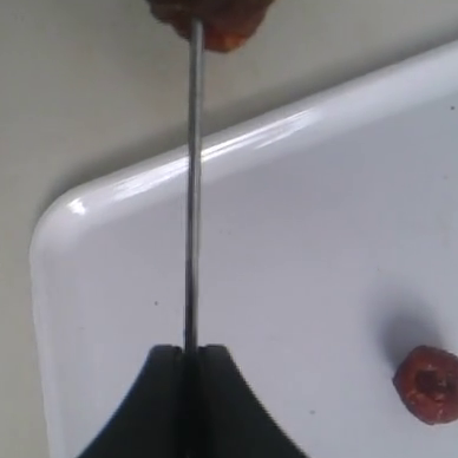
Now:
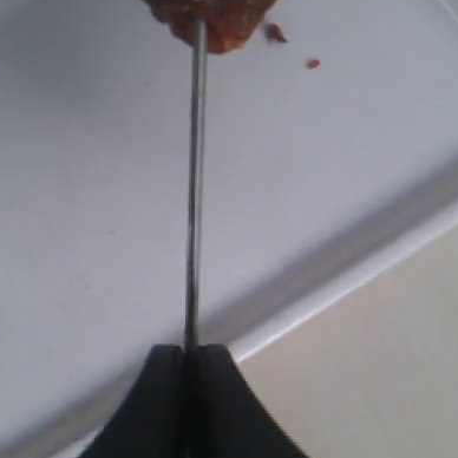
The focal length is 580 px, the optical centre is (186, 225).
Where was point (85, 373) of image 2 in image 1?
out of view
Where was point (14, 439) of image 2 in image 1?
out of view
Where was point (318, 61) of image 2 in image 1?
out of view
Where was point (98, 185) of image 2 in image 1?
[307, 357]
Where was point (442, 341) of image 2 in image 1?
out of view
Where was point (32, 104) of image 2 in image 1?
[252, 255]
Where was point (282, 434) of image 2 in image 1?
on the gripper
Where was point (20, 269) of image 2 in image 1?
hidden
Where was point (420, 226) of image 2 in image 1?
out of view
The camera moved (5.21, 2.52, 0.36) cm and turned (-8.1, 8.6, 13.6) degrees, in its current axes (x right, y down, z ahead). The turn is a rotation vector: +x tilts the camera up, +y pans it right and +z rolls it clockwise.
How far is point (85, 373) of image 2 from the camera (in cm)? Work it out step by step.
Same point in image 1: out of view, so can't triangulate
Depth ~ 20.8 cm
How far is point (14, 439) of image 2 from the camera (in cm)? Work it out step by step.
Same point in image 1: out of view, so can't triangulate
Depth ~ 20.8 cm
